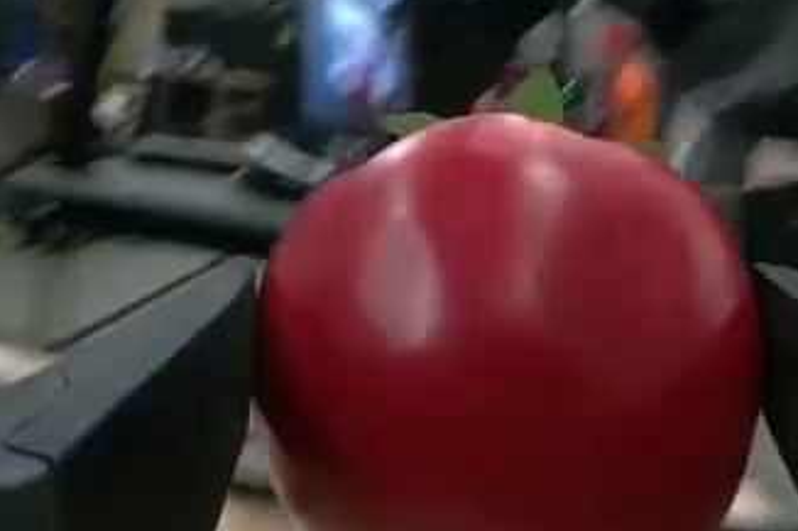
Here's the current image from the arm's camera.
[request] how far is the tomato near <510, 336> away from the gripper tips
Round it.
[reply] About 1 in.
